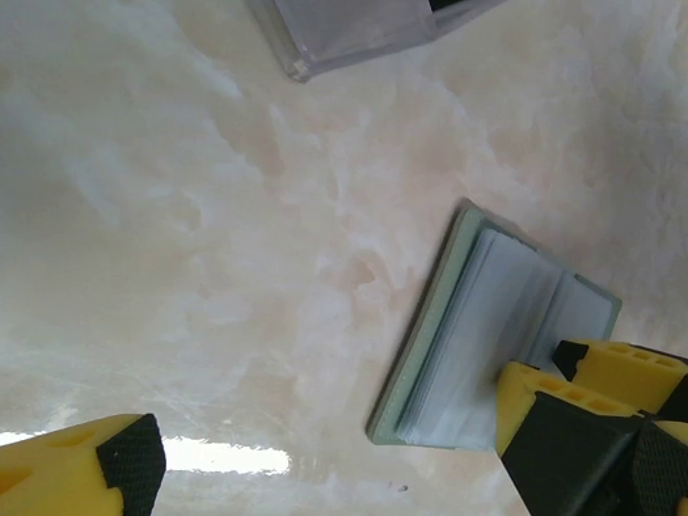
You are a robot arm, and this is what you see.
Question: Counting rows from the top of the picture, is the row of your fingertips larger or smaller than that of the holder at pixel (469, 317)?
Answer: The row number is larger for the fingertips.

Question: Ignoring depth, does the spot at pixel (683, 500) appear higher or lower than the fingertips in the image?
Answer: In the image, the spot at pixel (683, 500) appears lower than the fingertips.

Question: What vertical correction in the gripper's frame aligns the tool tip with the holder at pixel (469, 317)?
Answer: Shift 5.1 cm down.

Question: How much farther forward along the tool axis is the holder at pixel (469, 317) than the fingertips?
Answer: The holder at pixel (469, 317) is 12.1 cm ahead.

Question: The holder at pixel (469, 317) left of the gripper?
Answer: Nope.

